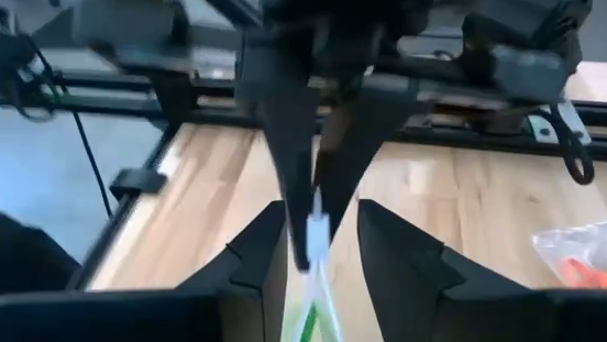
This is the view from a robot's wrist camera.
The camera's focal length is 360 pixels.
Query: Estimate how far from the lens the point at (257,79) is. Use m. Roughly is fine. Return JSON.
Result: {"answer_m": 0.12}
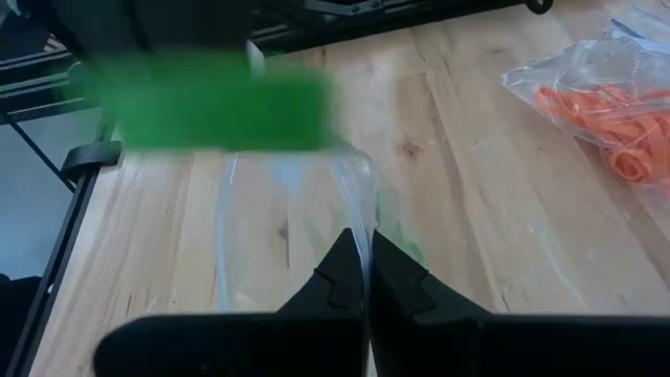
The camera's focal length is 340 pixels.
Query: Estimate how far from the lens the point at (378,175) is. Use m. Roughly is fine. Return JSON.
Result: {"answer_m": 0.26}
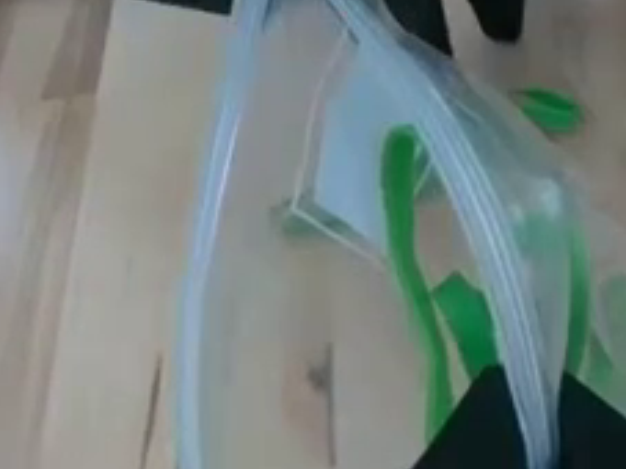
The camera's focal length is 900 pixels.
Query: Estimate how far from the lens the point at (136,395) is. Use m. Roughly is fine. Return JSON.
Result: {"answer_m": 0.27}
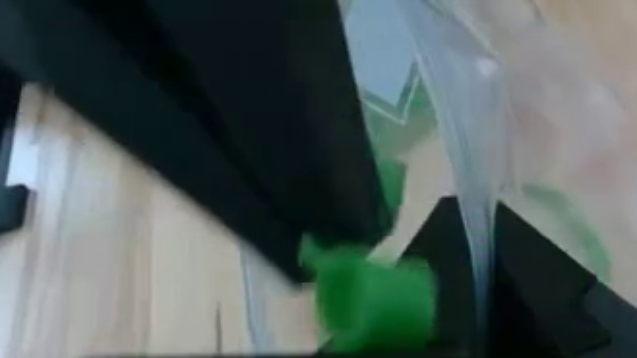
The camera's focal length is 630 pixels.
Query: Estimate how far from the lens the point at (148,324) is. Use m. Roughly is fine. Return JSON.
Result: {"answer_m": 0.31}
